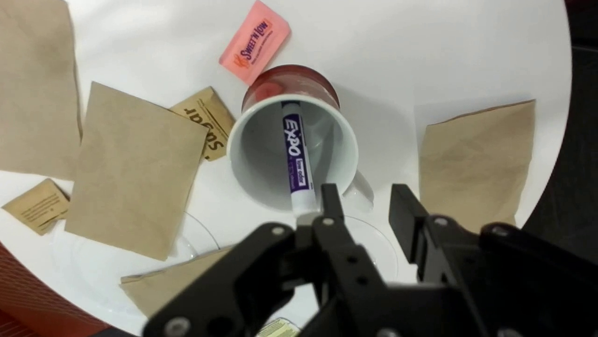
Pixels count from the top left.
the purple marker depth from viewpoint:
262 mm
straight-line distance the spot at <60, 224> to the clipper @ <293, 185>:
No clipper in view
camera depth of the tan paper squares @ <136, 170>:
336 mm
the tan sugar packet @ <210, 122> to the spot at <535, 41> dist:
292 mm
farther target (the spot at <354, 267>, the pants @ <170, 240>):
Can't see any pants
depth reading for the spot at <351, 278>:
89 mm
